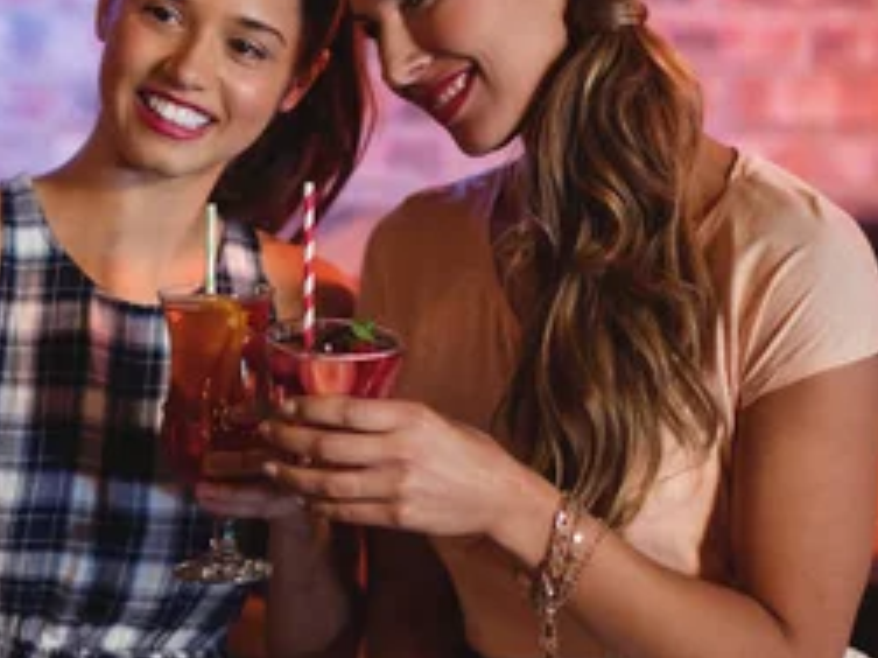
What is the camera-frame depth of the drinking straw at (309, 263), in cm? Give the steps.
Edges: (308, 180), (308, 347)
Real size across the view ≈ 15.2 cm
Size in the image = 347 - 180 = 167 px
Focal length ≈ 2100 px
Distance = focal length * real size / size in the image = 2100 * 15.2 / 167 = 191.1 cm
